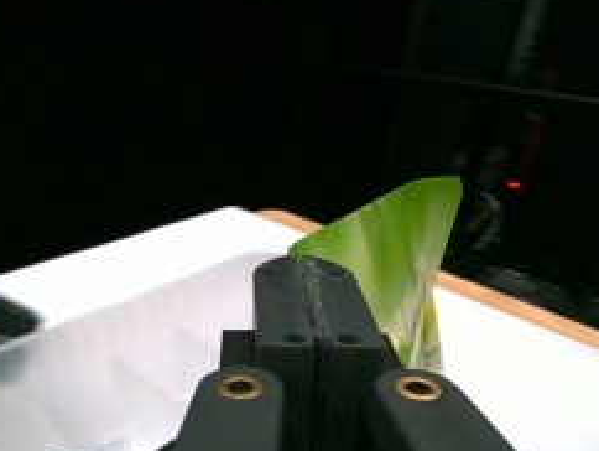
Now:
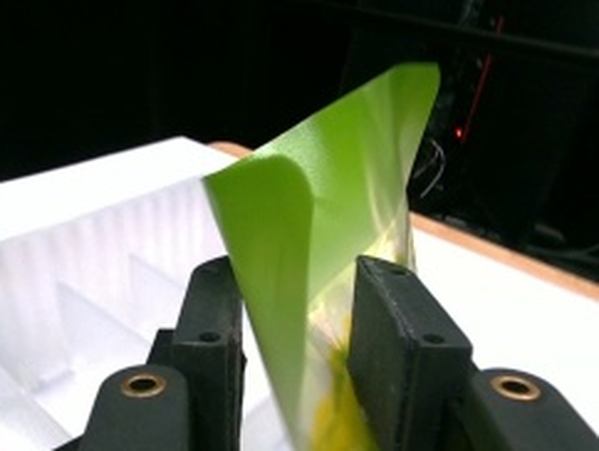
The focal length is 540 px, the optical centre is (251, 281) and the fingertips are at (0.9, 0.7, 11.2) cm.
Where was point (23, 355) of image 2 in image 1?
[82, 424]
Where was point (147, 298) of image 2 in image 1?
[191, 369]
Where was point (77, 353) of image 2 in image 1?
[129, 422]
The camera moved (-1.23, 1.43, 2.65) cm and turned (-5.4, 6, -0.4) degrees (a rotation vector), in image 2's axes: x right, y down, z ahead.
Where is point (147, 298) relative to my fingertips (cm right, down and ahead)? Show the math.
Match in image 1: (191, 369)
Lens distortion: small
Corrected for the turn = (191, 369) rotated by (5.4, -6, 0.4) degrees = (133, 318)
Shift in y = 318 - 298 = 20 px
Pixels from centre = 318 - 281 = 37 px
Depth = (focal length · move down - pixels from centre · move ahead) / shift = (540 · 1.43 - 37 · 2.65) / 20 = (772.2 - 98.05) / 20 = 674.15 / 20 = 33.7 cm
Right of the camera = (x - centre x) · depth / focal length = (147 - 251) · 33.7 / 540 = -6.5 cm
Down from the camera = (y - centre y) · depth / focal length = (298 - 281) · 33.7 / 540 = 1.1 cm
Offset = (right, down, depth) - fingertips = (-6.5, 1.1, 33.7) - (0.9, 0.7, 11.2) = (-7.4, 0.4, 22.5) cm
Between the fingers? no
